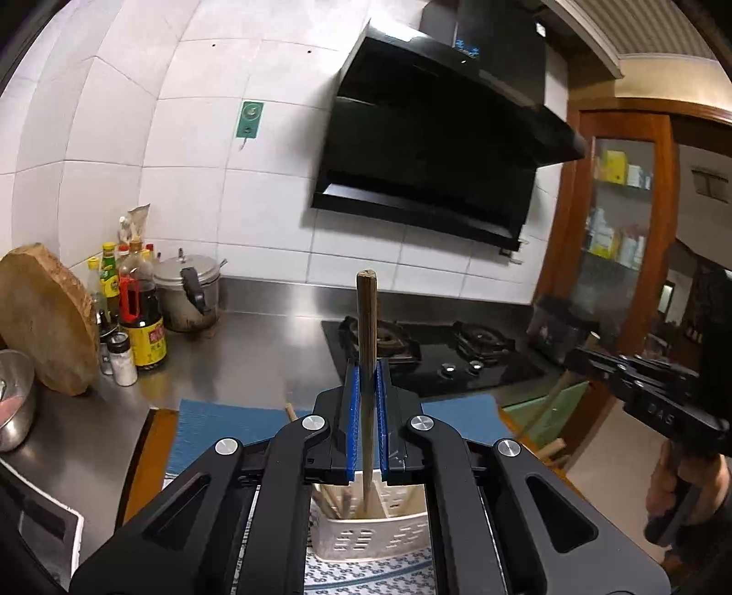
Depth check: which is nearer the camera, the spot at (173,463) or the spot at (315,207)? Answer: the spot at (173,463)
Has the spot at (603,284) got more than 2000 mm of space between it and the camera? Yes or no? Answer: no
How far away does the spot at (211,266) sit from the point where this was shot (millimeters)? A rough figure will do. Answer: 717 mm
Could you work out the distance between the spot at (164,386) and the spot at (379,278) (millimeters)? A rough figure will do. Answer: 802 mm
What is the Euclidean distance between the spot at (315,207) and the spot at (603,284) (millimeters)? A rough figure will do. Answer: 1316 mm
